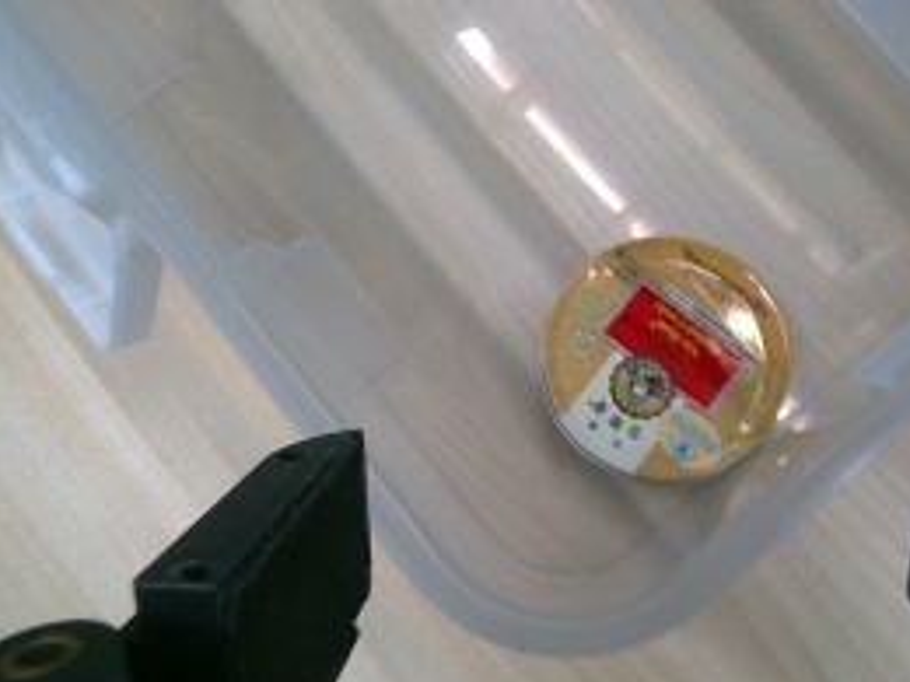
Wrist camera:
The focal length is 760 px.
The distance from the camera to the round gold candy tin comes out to 8.4 inches.
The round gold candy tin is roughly 2.7 inches across.
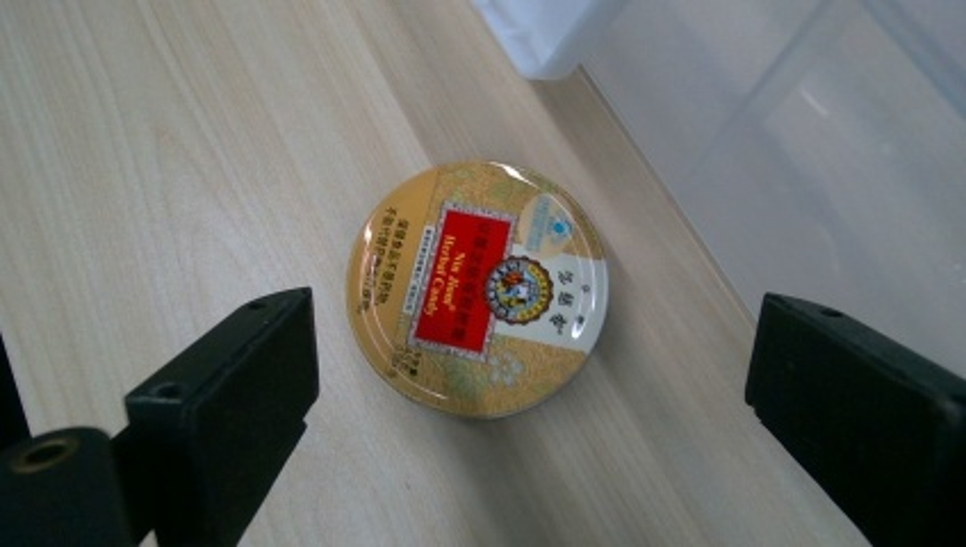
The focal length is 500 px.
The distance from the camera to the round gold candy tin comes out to 5.1 inches.
